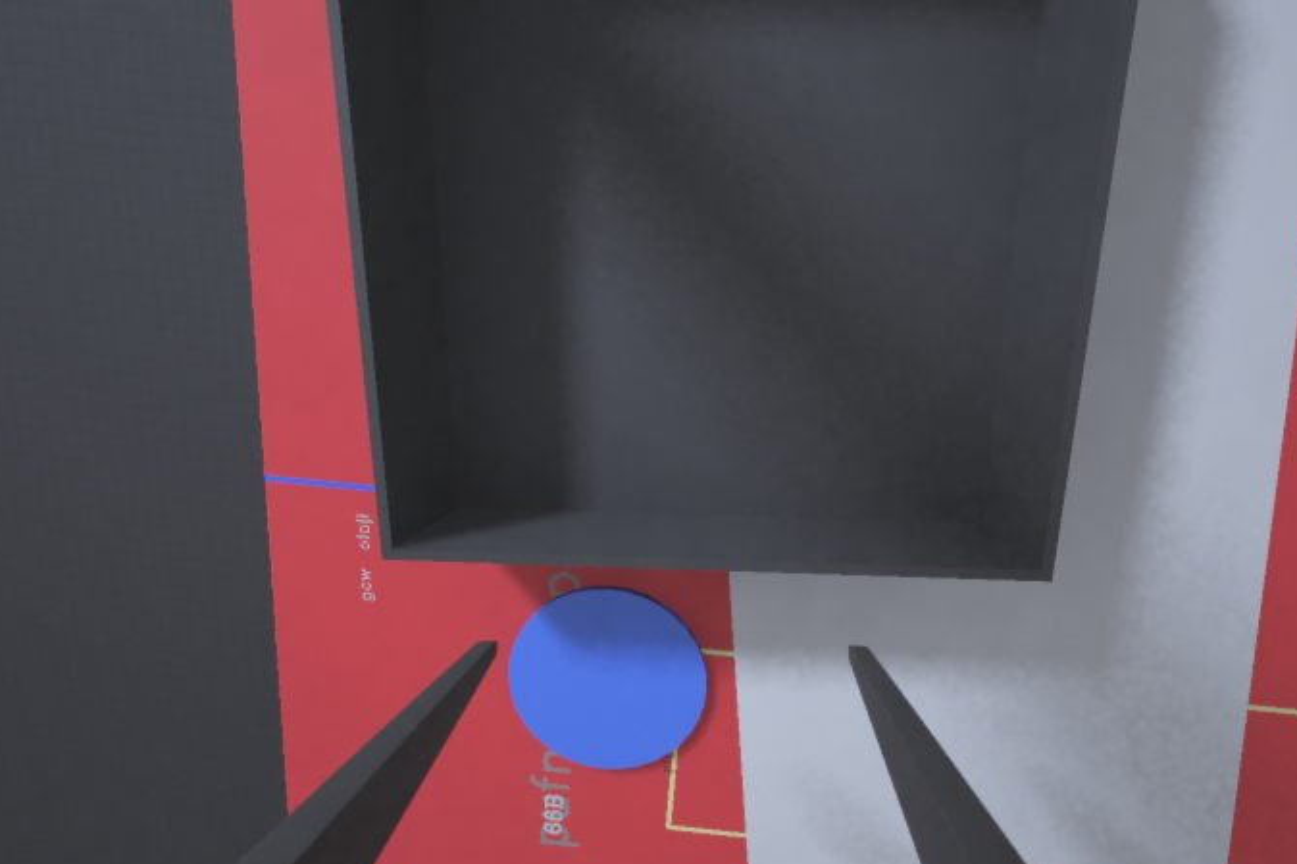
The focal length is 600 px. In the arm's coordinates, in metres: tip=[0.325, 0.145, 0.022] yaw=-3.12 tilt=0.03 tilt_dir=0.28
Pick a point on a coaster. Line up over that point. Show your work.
Coaster: at (607, 678)
Going straight down, the gripper lands at: (695, 533)
Offset right in the image: about -0.037 m
Offset up in the image: about -0.066 m
Image right, in the arm's axes = (cos(yaw), sin(yaw)) = (cos(-3.12), sin(-3.12)) = (-1.000, -0.022)
Image up, in the arm's axes = (-sin(yaw), cos(yaw)) = (0.022, -1.000)
Move = offset right * image right + offset up * image up = -0.037 * (-1.000, -0.022) + (-0.066) * (0.022, -1.000) = (0.036, 0.067) m
Goal = tip + move = (0.325, 0.145) + (0.036, 0.067) = (0.361, 0.212) m
Distance to move = sqrt(0.036^2 + 0.067^2) = 0.076 m
Lined up already (within 0.02 m)? 0.076 >= 0.02, so no
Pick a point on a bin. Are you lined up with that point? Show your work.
Bin: at (726, 276)
Going straight down, the gripper lands at: (695, 533)
Offset right in the image: about 0.011 m
Offset up in the image: about 0.103 m
Image right, in the arm's axes = (cos(yaw), sin(yaw)) = (cos(-3.12), sin(-3.12)) = (-1.000, -0.022)
Image up, in the arm's axes = (-sin(yaw), cos(yaw)) = (0.022, -1.000)
Move = offset right * image right + offset up * image up = 0.011 * (-1.000, -0.022) + 0.103 * (0.022, -1.000) = (-0.009, -0.103) m
Goal = tip + move = (0.325, 0.145) + (-0.009, -0.103) = (0.316, 0.042) m
Distance to move = sqrt((-0.009)^2 + (-0.103)^2) = 0.103 m
Lined up (within 0.02 m)? 0.103 >= 0.02, so no
